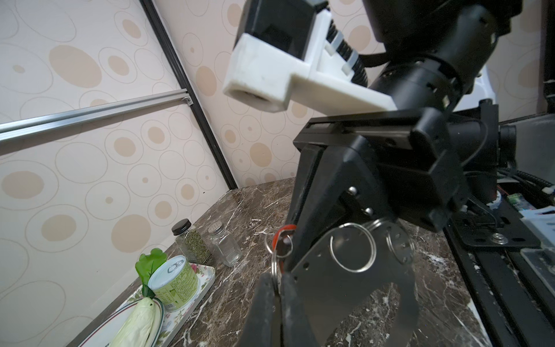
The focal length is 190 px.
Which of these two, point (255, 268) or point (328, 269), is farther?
point (255, 268)

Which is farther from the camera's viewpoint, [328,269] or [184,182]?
[184,182]

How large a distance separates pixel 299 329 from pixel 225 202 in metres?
0.743

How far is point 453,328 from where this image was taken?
20.3 centimetres

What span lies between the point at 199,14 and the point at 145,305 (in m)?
0.820

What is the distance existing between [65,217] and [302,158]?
2.117 ft

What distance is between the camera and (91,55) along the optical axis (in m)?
0.571

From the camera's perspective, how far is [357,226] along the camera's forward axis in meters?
0.119

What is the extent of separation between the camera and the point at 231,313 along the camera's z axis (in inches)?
12.71

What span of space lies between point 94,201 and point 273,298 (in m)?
0.667

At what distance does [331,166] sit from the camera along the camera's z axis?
109 millimetres

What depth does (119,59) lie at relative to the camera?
24.93 inches

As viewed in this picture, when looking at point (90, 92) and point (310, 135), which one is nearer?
point (310, 135)

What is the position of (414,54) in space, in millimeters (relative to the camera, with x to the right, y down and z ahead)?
(92, -73, 127)

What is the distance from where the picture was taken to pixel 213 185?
878 mm

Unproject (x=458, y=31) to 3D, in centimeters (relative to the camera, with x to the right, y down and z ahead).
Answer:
(11.4, -8.3, 12.0)

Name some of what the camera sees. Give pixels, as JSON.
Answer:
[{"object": "keyring", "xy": [275, 270]}]

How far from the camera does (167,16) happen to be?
2.425ft
